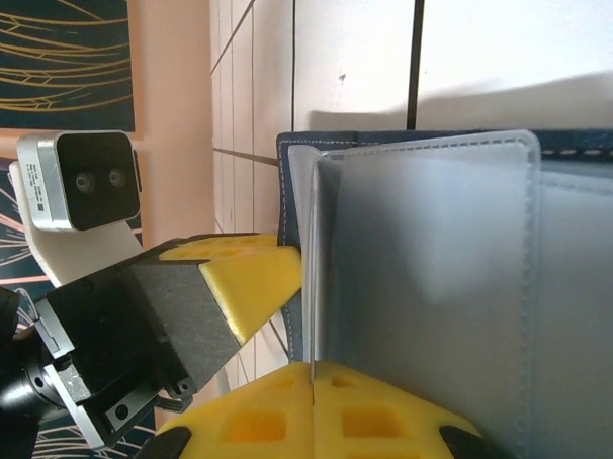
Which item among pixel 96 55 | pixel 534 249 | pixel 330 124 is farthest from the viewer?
pixel 96 55

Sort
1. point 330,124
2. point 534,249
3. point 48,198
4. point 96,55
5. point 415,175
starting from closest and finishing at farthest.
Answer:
1. point 534,249
2. point 415,175
3. point 330,124
4. point 48,198
5. point 96,55

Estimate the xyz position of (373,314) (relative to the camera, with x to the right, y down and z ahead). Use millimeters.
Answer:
(17, 21, 99)

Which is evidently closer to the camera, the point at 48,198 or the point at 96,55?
the point at 48,198

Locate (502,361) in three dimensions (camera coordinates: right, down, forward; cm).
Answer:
(3.2, 2.2, 6.5)

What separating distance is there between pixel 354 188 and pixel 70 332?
122 mm

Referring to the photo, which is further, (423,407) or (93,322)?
(93,322)

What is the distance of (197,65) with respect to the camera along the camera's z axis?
588 mm

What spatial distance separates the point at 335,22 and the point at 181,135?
513 millimetres

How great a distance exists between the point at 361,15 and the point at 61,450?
2.411 ft

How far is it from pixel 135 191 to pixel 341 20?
0.130 m

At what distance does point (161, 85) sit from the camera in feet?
1.916

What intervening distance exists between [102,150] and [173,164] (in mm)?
442

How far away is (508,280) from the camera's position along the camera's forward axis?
6.3cm

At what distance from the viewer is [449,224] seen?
0.074 metres

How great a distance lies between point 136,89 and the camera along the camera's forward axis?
1.898 feet

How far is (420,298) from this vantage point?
0.273 ft

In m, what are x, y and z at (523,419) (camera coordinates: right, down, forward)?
(0.034, 0.030, 0.062)

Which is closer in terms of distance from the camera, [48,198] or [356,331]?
[356,331]

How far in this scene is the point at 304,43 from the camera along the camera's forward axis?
16.4 cm

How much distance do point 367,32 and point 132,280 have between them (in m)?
0.126

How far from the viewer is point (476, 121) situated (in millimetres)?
73

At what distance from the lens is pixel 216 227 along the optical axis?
581 millimetres
